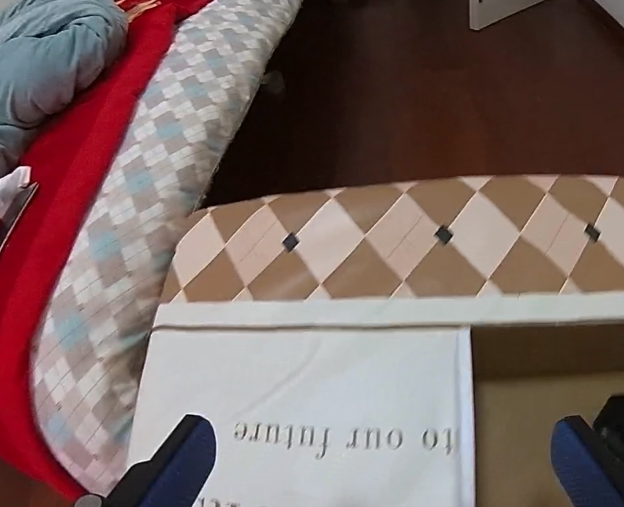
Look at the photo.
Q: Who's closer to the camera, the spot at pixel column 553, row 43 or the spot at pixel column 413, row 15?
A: The spot at pixel column 553, row 43.
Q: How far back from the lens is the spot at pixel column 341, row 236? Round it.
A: Approx. 32 centimeters.
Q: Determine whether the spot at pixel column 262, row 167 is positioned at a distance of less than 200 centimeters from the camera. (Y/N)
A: Y.
